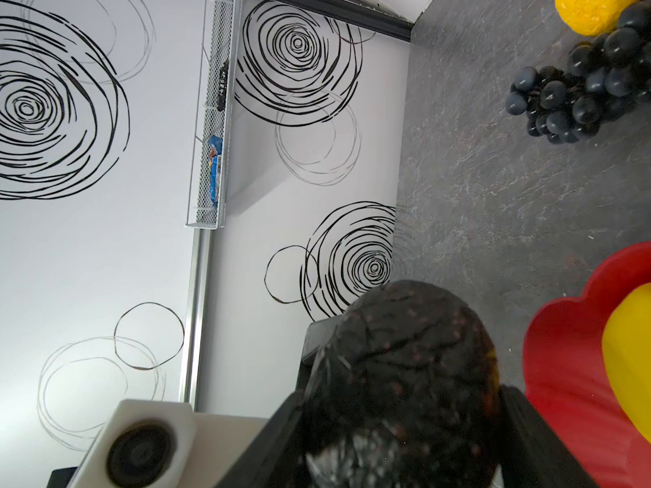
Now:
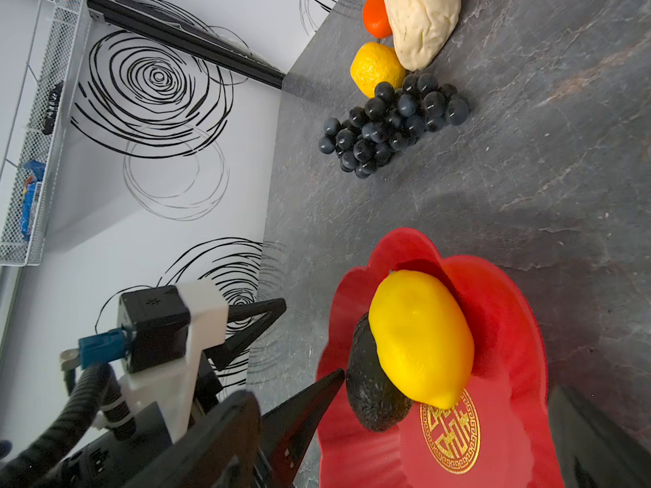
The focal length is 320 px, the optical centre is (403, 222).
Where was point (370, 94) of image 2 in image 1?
[589, 26]
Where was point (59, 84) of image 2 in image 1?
[226, 62]
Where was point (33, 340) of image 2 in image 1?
[224, 288]
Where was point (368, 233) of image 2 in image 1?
[560, 213]
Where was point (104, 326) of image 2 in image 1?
[271, 280]
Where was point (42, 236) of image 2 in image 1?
[224, 202]
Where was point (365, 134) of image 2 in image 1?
[591, 85]
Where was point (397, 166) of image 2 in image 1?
[621, 127]
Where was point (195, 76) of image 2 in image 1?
[328, 38]
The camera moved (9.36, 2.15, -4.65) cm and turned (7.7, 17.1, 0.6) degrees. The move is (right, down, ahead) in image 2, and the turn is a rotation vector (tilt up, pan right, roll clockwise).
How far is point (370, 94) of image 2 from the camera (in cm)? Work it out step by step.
Match in image 1: (589, 26)
Lens distortion: small, but non-square pixels can throw off triangulation
Depth ≈ 34.4 cm
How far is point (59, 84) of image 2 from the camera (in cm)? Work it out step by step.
Match in image 1: (226, 62)
Lens distortion: small, but non-square pixels can throw off triangulation
Depth ≈ 54.6 cm
